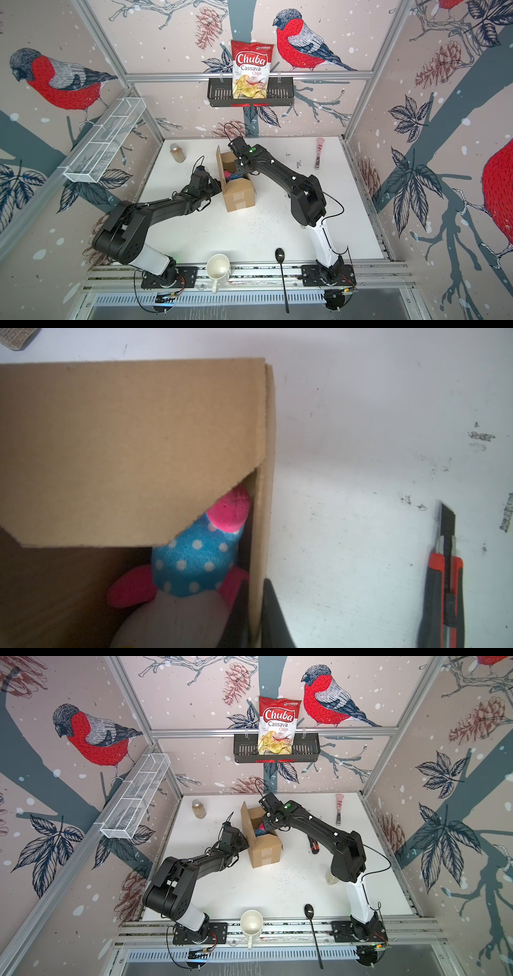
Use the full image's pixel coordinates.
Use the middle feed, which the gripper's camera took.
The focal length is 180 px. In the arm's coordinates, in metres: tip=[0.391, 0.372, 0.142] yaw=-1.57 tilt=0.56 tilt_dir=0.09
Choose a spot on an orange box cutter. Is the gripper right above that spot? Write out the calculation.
Orange box cutter: pixel (443, 578)
Where the gripper would land: (259, 538)
Gap right in the image ≈ 0.211 m
Gap up in the image ≈ -0.040 m
Image right, in the arm's axes = (cos(yaw), sin(yaw)) = (cos(-1.57), sin(-1.57)) = (0.001, -1.000)
Image up, in the arm's axes = (-sin(yaw), cos(yaw)) = (1.000, 0.001)
Move = gap right · image right + gap up · image up = 0.211 · (0.001, -1.000) + (-0.040) · (1.000, 0.001) = (-0.040, -0.211) m
New position = tip + move = (0.391, 0.372) + (-0.040, -0.211) = (0.351, 0.161) m
Length of the move = √((-0.040)² + (-0.211)²) = 0.215 m
Lined up (within 0.02 m)? 0.215 ≥ 0.02, so no
